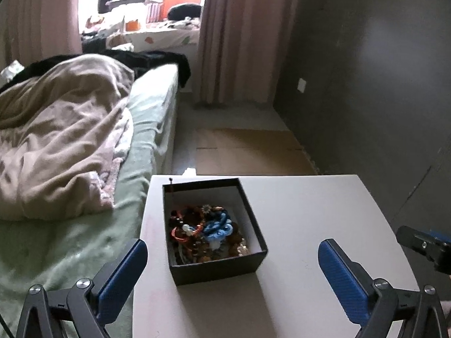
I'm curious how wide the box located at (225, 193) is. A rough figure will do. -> 4 in wide.
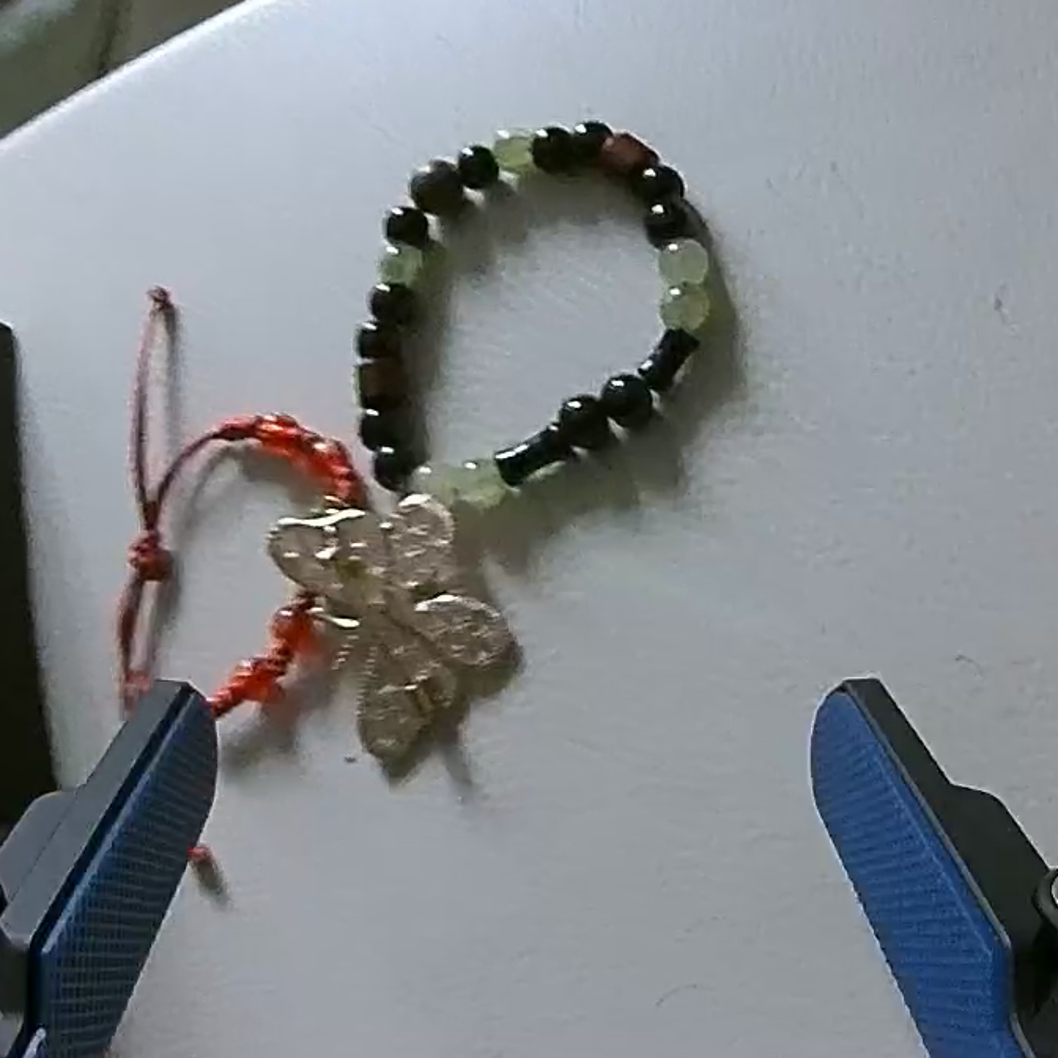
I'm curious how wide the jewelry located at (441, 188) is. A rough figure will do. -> 2 in wide.
